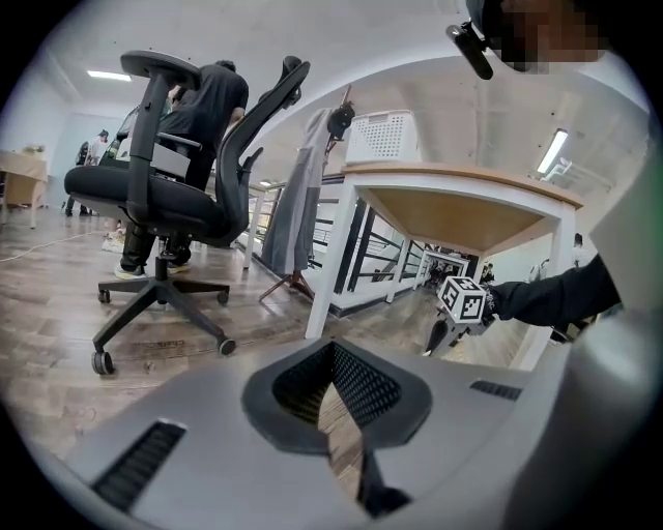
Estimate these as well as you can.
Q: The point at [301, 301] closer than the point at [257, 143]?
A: yes
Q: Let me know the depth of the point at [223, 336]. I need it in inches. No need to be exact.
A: 17 in
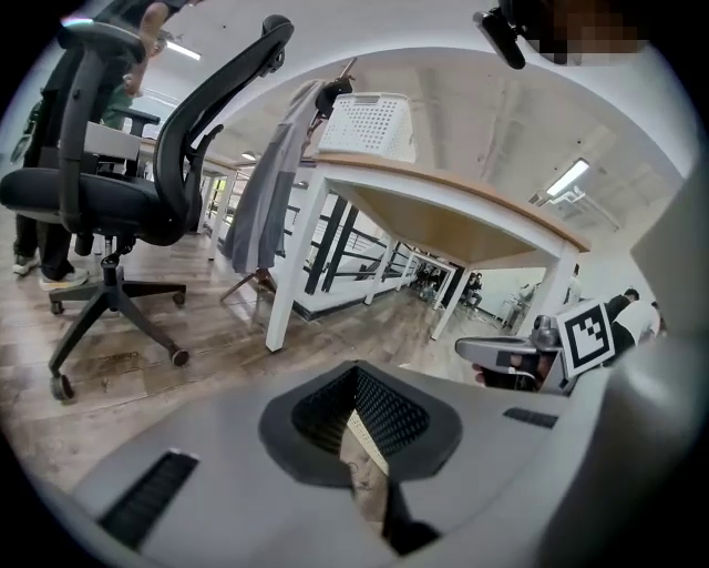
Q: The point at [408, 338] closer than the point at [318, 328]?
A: no
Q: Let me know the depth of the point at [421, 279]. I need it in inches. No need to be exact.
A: 152 in
